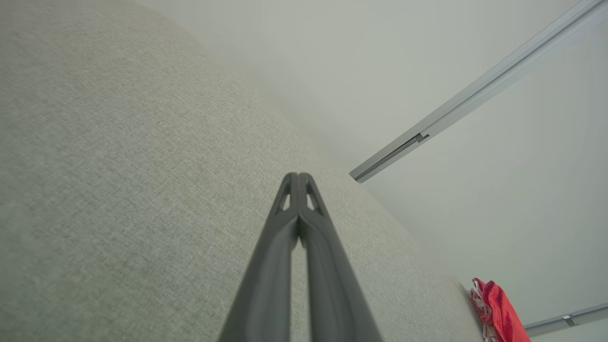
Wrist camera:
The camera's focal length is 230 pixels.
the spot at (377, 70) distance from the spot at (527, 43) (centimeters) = 35.6
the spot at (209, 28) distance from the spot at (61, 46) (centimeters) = 56.5
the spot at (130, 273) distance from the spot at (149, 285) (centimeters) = 1.3
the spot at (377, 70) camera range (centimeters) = 63.7
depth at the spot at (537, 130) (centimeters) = 63.3
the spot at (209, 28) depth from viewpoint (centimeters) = 67.9
